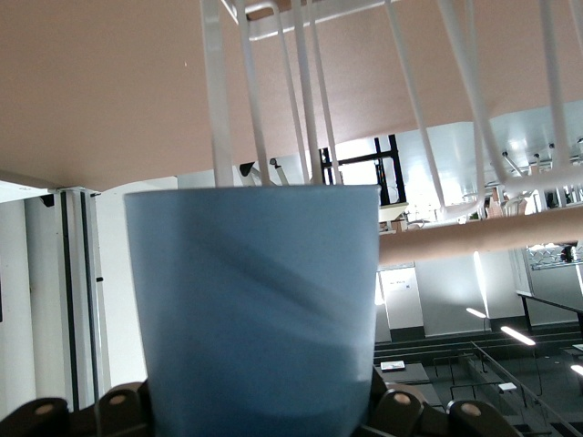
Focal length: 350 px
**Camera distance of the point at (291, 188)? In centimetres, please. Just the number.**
9.8

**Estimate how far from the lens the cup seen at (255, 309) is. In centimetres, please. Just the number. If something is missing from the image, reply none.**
10.4

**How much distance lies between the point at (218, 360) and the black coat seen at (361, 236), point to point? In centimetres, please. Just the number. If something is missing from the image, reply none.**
none

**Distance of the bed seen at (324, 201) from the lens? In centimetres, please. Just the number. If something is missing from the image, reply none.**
none

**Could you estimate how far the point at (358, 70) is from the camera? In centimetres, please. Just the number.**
32.4

